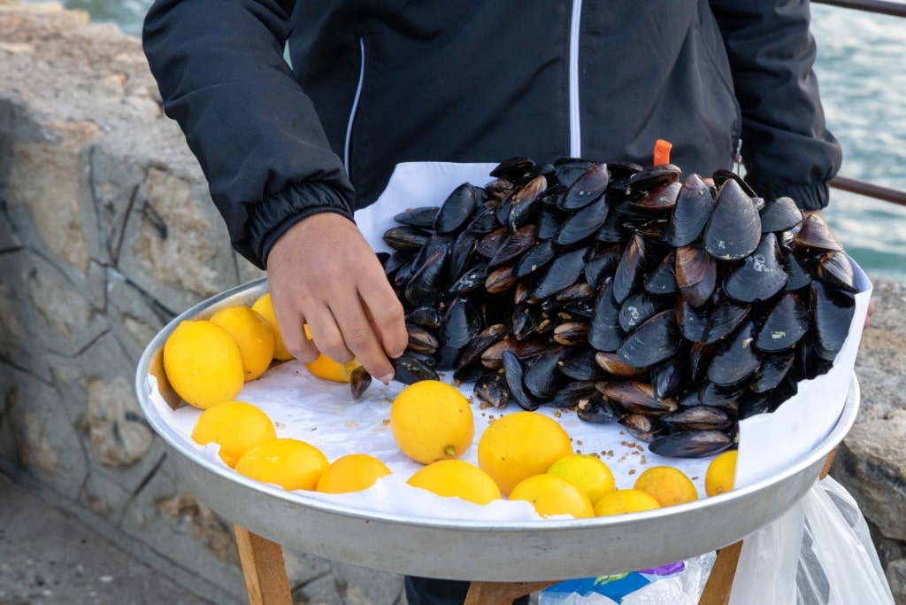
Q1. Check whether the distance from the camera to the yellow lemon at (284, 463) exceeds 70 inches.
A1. nope

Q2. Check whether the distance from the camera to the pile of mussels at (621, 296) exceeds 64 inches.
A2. nope

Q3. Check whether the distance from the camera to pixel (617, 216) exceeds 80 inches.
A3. nope

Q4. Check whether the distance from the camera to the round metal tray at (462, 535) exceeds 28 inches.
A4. yep

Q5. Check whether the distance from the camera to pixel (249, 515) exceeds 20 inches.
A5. yep

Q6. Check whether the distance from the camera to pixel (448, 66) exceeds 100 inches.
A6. nope

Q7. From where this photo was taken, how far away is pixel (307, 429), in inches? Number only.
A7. 47.0

